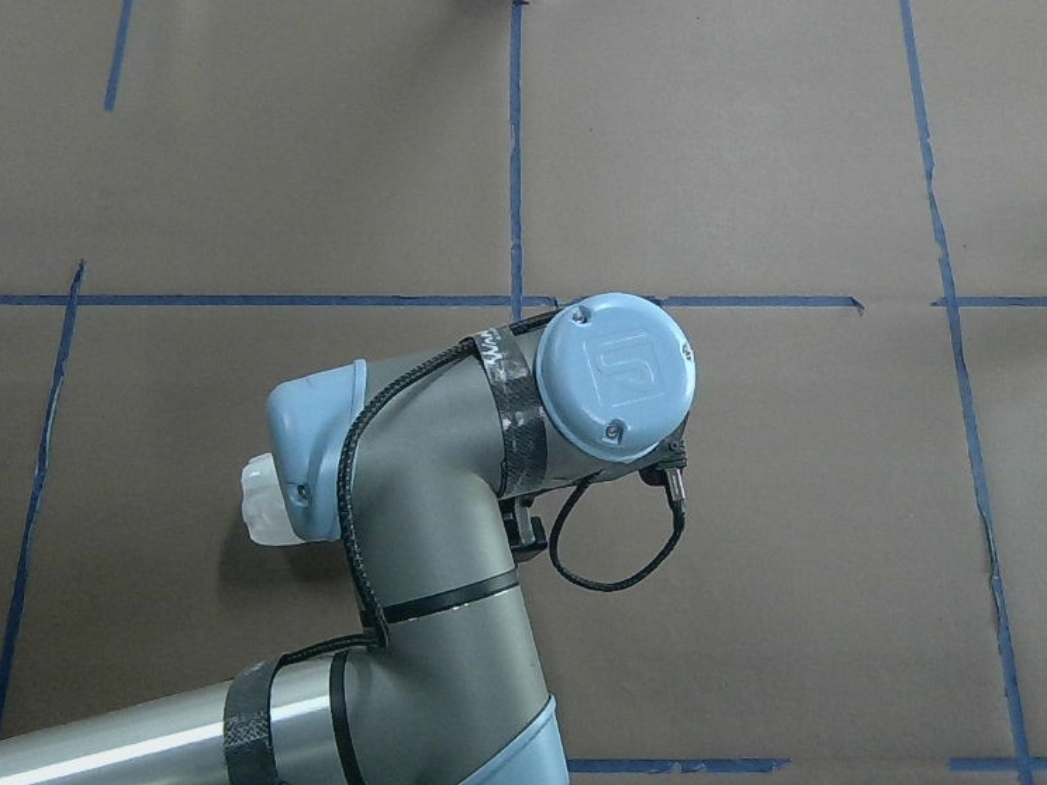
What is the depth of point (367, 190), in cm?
93.9
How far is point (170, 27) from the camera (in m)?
0.99
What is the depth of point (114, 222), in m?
0.93
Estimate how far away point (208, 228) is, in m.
0.93
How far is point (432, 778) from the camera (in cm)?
42.3
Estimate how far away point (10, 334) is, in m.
0.88
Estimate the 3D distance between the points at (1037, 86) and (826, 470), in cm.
47.3
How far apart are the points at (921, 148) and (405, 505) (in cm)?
74.8
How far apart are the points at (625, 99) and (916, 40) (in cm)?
30.9
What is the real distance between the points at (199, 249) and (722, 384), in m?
0.50
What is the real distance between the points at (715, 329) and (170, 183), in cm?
53.2
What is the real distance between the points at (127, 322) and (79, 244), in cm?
9.7
